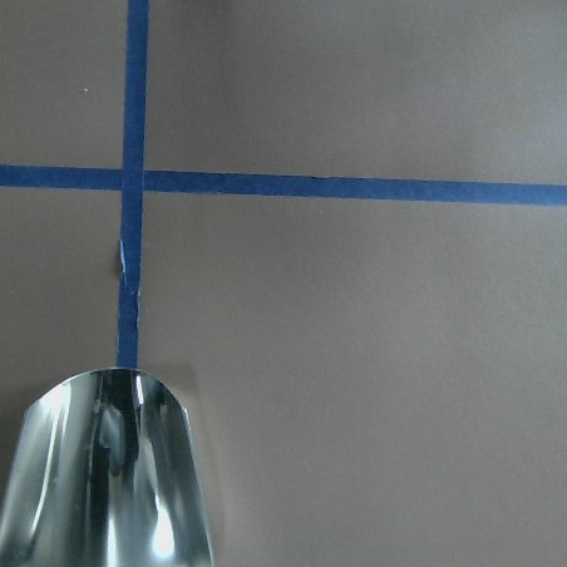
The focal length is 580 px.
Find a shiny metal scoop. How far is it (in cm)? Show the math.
Pixel: (105, 494)
Edges: (13, 467), (193, 467)
Apparent size = 193 - 13 = 180 px
Actual size ≈ 7.9 cm
Depth = focal length × actual size / apparent size = 580 × 7.9 / 180 = 25.5 cm
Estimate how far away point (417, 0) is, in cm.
28.1
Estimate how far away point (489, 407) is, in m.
0.29
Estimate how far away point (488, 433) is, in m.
0.29
